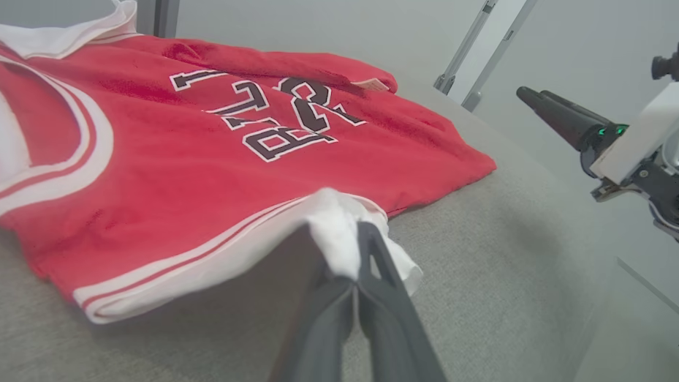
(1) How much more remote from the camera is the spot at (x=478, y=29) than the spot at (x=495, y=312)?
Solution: It's 97.5 centimeters farther away.
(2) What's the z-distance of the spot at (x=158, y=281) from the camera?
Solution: Approximately 15.1 centimeters.
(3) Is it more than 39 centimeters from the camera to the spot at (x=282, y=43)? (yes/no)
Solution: yes
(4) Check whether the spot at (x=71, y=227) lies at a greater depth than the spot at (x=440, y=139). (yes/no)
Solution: no
